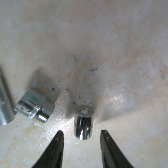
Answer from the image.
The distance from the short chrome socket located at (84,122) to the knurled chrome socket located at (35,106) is 46 millimetres.
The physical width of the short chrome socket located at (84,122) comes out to 19 millimetres.
